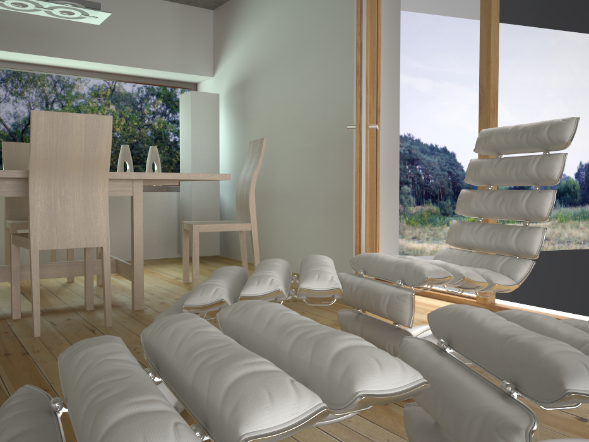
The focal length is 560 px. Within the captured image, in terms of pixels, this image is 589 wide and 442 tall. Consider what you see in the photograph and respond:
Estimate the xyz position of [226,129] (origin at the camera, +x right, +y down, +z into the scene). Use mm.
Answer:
(-658, -887, 5388)

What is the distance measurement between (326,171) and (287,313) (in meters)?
3.08

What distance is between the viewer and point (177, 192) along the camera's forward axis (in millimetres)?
5439

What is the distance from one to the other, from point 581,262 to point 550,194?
2.10 ft

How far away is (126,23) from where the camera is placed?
508cm

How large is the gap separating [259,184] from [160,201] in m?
1.09

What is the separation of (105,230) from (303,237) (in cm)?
190

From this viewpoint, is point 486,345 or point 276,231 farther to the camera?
point 276,231

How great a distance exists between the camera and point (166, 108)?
5.78m

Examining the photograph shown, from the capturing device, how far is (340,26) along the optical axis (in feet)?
12.8

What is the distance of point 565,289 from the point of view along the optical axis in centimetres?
275

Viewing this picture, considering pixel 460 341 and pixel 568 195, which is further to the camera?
pixel 568 195

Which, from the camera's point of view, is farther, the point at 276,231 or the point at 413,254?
the point at 413,254

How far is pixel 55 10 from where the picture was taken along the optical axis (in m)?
3.33

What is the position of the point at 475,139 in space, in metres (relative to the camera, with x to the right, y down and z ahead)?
(6.21, -2.78, 19.04)

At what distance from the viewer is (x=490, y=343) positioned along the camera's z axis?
3.67ft

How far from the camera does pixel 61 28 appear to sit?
4.78 meters

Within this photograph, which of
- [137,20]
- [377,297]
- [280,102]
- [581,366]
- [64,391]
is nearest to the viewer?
[581,366]

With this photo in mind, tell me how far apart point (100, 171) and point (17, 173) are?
38cm

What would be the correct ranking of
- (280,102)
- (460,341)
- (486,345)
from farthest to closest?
(280,102), (460,341), (486,345)

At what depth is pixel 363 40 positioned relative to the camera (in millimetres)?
2945

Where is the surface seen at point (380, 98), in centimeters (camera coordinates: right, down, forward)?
(60, -86, 387)

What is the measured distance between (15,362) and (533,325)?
1876mm
